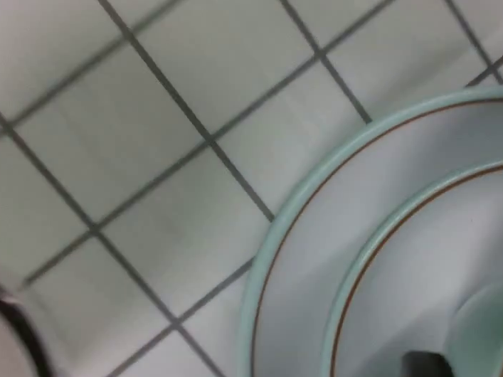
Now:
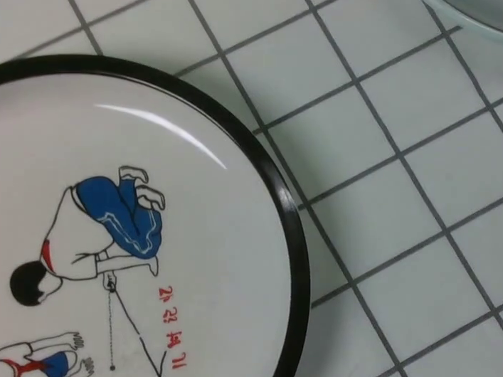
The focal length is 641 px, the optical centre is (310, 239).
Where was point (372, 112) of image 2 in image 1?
out of view
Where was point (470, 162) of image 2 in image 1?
out of view
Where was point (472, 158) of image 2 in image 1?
out of view
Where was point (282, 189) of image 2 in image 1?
out of view
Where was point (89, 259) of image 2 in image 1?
out of view
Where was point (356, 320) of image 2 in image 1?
out of view
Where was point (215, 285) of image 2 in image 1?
out of view
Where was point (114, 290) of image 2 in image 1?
out of view
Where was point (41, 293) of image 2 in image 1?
out of view
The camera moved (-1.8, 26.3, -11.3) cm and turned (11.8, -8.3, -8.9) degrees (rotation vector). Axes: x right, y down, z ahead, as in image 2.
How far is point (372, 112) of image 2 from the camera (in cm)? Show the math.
In image 1: out of view, so can't triangulate
Estimated depth ≈ 29.2 cm
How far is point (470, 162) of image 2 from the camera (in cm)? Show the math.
In image 1: out of view, so can't triangulate
Estimated depth ≈ 29.1 cm
